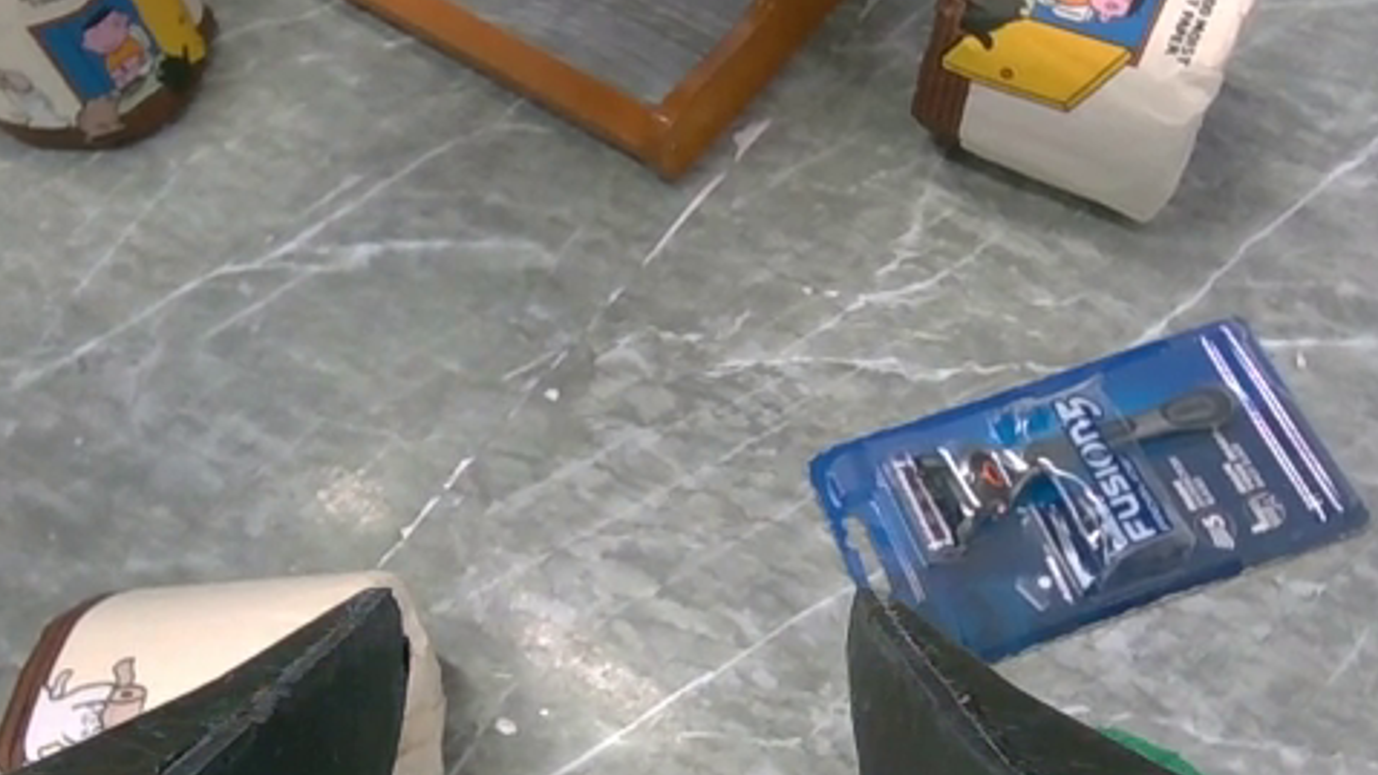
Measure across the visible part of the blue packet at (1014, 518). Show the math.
True span ≈ 19.6 cm
Opposite edges: (851, 576), (1302, 417)
Span in the image = √((1302 − 851)² + (576 − 417)²) = 478 px
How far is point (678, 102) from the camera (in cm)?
49.9
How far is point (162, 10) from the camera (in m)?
0.536
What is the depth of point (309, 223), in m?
0.535
